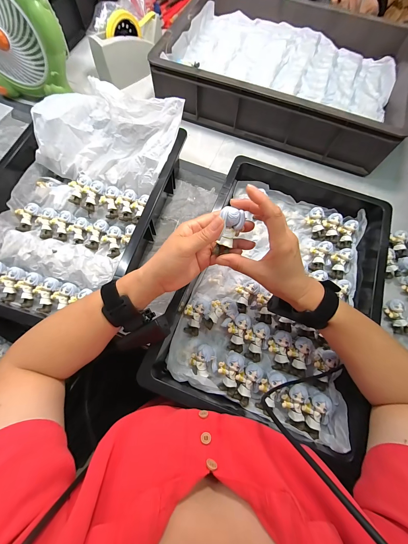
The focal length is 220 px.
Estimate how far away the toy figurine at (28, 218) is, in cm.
44.2
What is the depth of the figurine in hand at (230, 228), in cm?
27.9
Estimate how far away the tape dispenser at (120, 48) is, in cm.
58.1
